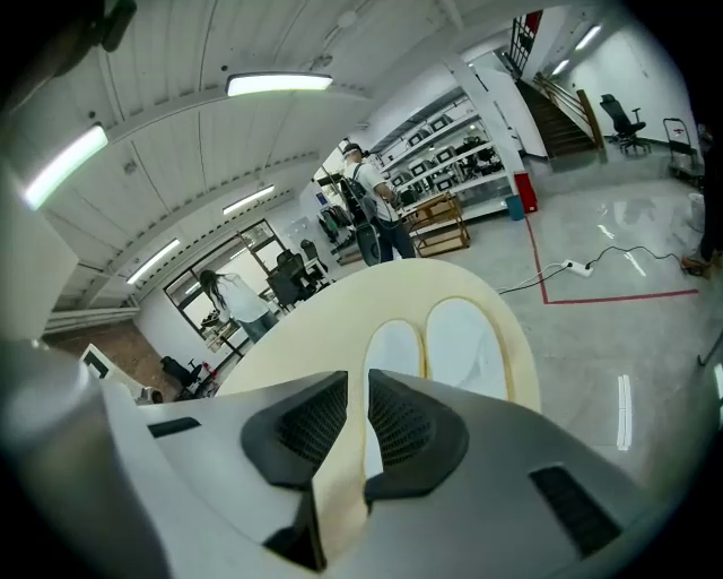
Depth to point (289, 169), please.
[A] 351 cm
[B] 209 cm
A
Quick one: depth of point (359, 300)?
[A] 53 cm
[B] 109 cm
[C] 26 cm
A
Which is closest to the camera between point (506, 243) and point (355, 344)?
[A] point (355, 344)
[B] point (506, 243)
A
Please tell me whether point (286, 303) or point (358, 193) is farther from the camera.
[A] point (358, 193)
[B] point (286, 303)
B
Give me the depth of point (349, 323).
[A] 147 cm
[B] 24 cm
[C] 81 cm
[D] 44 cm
D
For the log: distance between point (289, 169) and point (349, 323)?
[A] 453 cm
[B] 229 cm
A
